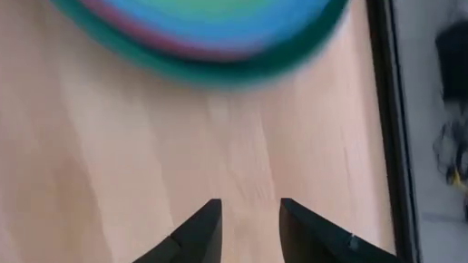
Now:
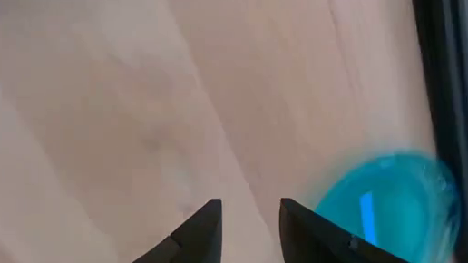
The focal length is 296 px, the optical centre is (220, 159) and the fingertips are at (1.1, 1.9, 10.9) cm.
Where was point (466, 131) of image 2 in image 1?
[414, 239]
